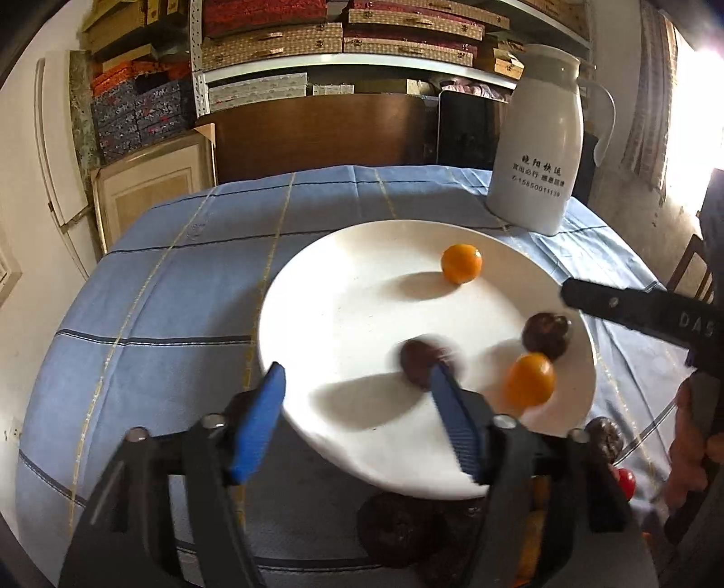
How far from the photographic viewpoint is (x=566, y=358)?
0.554 feet

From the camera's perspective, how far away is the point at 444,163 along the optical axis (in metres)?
0.991

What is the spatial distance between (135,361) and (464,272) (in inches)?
12.09

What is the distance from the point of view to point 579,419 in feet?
0.381

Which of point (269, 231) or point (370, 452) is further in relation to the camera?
point (269, 231)

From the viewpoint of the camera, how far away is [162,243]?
32.3 cm

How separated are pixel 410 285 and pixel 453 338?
67 mm

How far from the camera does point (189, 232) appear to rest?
34.1 centimetres

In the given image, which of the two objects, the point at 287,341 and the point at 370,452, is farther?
the point at 287,341

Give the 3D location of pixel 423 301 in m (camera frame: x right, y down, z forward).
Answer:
(0.056, 0.003, 0.234)

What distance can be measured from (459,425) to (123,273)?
1.311ft

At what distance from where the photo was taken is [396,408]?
0.533ft

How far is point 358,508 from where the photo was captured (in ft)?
0.402

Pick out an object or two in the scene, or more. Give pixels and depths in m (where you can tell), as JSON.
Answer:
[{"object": "counter", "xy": [149, 290], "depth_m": 0.249}, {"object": "dark brown water chestnut", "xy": [419, 361]}, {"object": "white plate", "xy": [316, 290], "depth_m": 0.225}, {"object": "sharper chestnut", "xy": [546, 337], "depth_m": 0.171}]

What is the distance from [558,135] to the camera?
25.9 centimetres

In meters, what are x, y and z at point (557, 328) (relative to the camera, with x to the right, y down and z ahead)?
(0.151, 0.023, 0.170)

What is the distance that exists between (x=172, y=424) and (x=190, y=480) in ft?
0.473

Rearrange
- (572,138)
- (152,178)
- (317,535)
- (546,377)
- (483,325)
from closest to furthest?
(317,535)
(546,377)
(483,325)
(572,138)
(152,178)
